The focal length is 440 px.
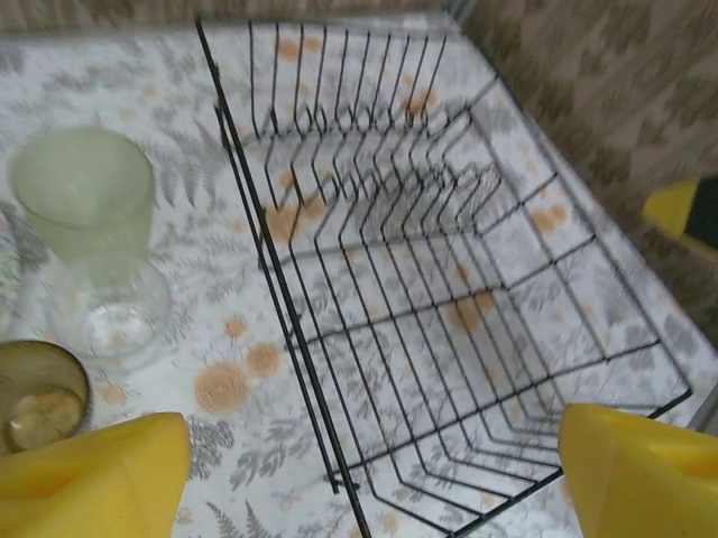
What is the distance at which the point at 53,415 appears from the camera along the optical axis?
30.7 cm

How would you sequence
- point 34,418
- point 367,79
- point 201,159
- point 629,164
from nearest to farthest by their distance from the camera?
point 34,418, point 201,159, point 367,79, point 629,164

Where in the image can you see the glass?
(84, 191)

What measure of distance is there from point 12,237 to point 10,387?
0.12 m

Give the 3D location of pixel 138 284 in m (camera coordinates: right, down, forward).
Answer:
(-0.188, 0.012, 0.365)

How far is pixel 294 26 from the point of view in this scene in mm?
592

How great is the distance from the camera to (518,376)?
47.2cm

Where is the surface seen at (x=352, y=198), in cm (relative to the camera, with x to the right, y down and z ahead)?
(-1.1, -8.0, 49.5)

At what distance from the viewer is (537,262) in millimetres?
561

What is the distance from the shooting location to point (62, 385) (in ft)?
1.03

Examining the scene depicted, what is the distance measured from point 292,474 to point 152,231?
245mm

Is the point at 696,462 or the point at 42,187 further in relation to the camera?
the point at 42,187

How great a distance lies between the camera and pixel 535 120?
75.9 centimetres

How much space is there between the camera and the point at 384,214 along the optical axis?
19.77 inches

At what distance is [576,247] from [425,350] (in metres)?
0.30

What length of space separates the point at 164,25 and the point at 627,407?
2.353 ft

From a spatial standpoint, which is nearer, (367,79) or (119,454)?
(119,454)

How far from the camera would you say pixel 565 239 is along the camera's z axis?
60.2cm
